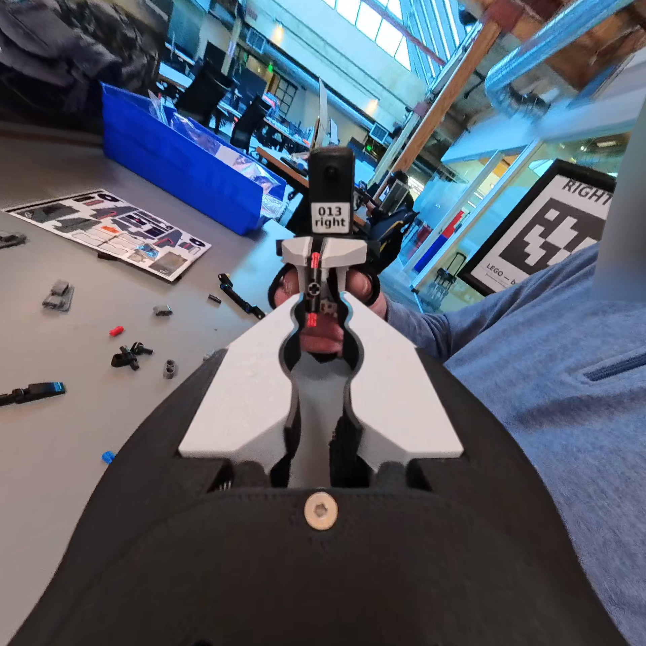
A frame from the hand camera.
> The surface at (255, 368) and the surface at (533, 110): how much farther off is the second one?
356.8 centimetres.
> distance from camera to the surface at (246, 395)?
7.7 centimetres.
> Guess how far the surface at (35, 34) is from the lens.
36.2 centimetres.
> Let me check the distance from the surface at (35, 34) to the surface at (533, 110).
522.7 centimetres.
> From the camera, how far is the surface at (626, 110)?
234.3 centimetres.
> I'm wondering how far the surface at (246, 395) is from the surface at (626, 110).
394.6 centimetres.
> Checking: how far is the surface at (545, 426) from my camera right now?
19.6 centimetres.
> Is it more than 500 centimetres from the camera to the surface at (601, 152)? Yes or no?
No.
